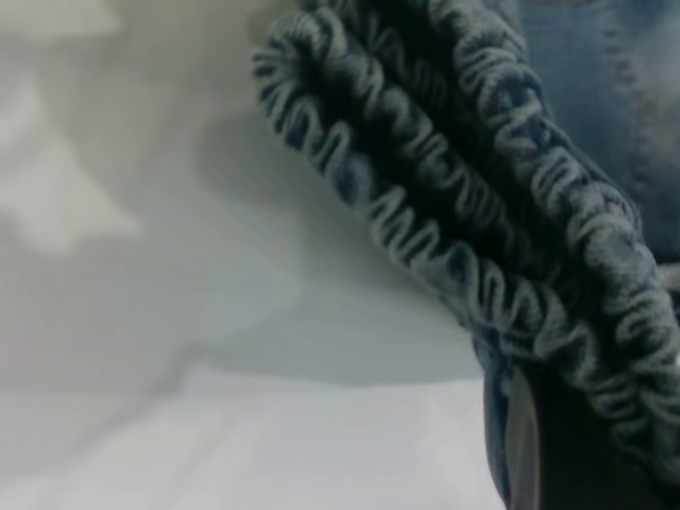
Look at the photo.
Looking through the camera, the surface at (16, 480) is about 17.5 centimeters away.
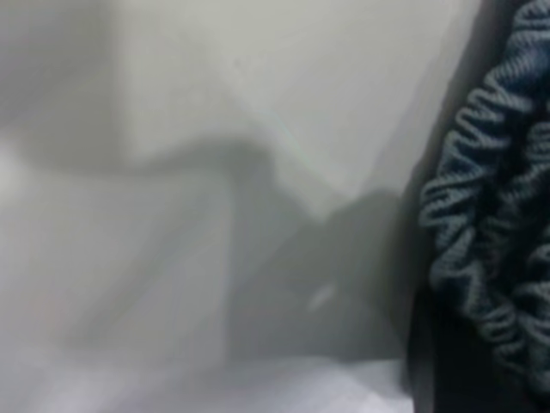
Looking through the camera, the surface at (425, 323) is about 11.2 centimeters away.
